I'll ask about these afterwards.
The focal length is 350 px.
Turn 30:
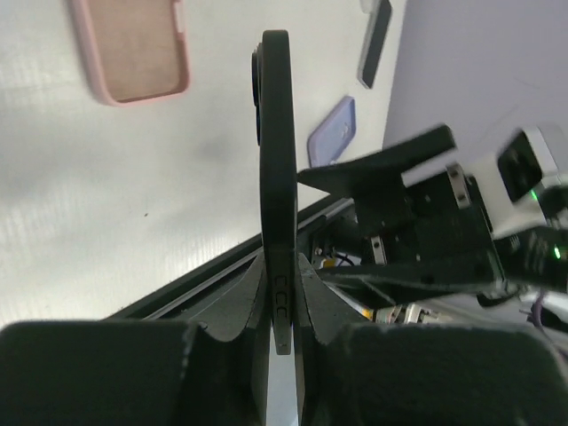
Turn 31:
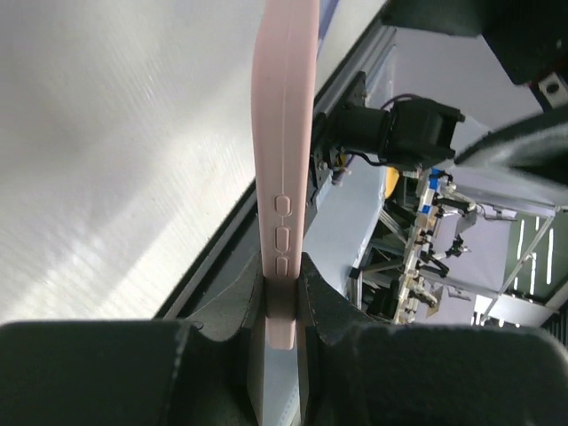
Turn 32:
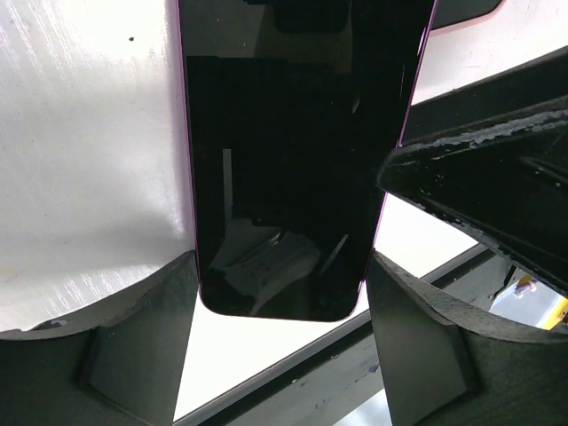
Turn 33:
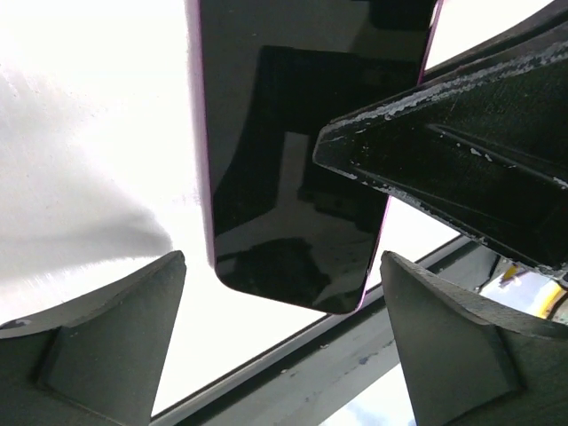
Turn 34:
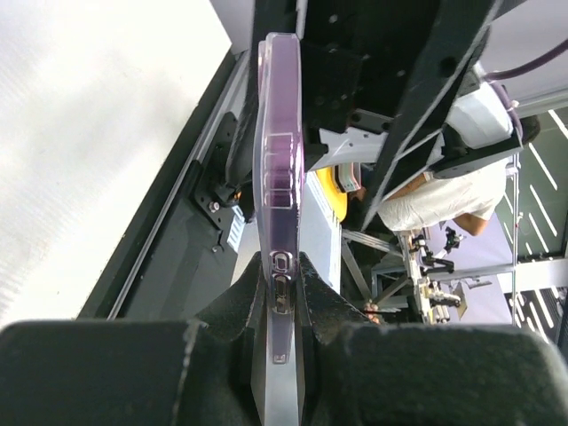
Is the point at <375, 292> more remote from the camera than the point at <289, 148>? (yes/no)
Yes.
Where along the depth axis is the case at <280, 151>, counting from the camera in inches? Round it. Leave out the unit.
3
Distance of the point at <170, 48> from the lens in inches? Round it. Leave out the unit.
18
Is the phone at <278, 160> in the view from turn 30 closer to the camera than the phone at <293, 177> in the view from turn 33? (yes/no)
Yes.
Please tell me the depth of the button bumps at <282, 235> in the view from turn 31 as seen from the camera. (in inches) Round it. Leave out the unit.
4
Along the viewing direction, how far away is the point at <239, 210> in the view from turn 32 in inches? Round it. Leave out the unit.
5
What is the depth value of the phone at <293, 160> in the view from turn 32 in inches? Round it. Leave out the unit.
5
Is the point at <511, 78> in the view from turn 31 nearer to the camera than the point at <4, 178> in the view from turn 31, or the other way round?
point at <4, 178> in the view from turn 31
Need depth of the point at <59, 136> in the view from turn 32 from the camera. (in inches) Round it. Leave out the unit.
4
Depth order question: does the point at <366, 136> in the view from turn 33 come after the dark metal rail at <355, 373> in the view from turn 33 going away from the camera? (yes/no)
No.
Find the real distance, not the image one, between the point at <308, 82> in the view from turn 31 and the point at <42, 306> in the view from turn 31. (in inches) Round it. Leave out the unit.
7
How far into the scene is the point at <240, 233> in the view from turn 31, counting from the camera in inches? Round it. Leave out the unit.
13
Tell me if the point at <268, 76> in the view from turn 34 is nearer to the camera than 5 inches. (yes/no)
Yes.
